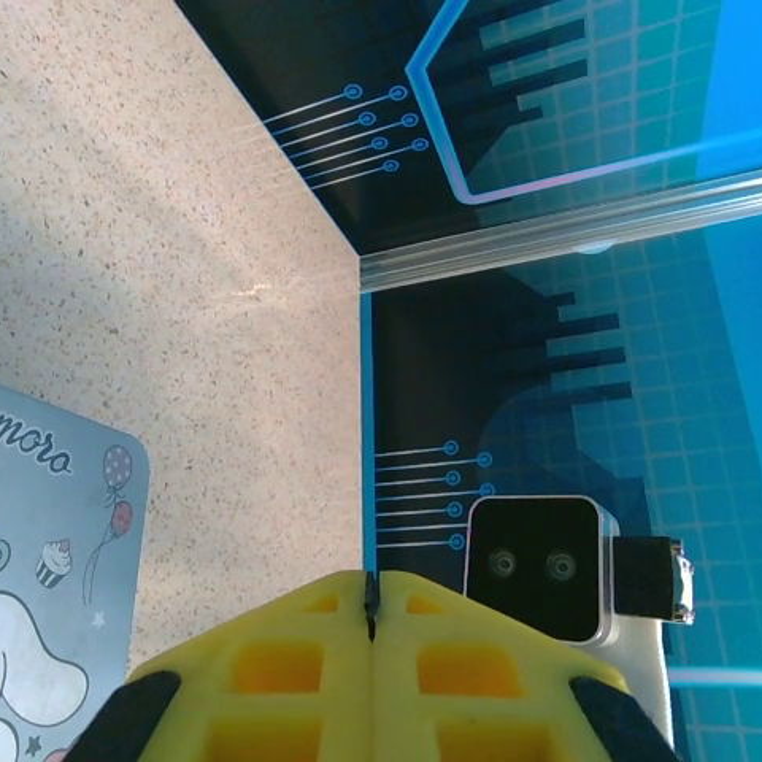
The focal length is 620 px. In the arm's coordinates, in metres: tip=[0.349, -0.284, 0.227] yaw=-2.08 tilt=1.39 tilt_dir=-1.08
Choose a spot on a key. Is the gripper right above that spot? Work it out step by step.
Key: pixel (369, 599)
Where the gripper would land: left of the picture
Offset right in the picture ~ -0.013 m (measured parallel to the ground, though from here the point appears right of the landing spot)
Offset up in the picture ~ -0.001 m
Picture right, in the arm's axes = (cos(yaw), sin(yaw)) = (cos(-2.08), sin(-2.08)) = (-0.487, -0.873)
Picture up, in the arm's axes = (-sin(yaw), cos(yaw)) = (0.873, -0.487)
Move = offset right * picture right + offset up * picture up = -0.013 * (-0.487, -0.873) + (-0.001) * (0.873, -0.487) = (0.005, 0.012) m
New position = tip + move = (0.349, -0.284) + (0.005, 0.012) = (0.354, -0.272) m
Length of the move = sqrt(0.005**2 + 0.012**2) = 0.013 m
Lined up (within 0.02 m)? 0.013 < 0.02, so yes
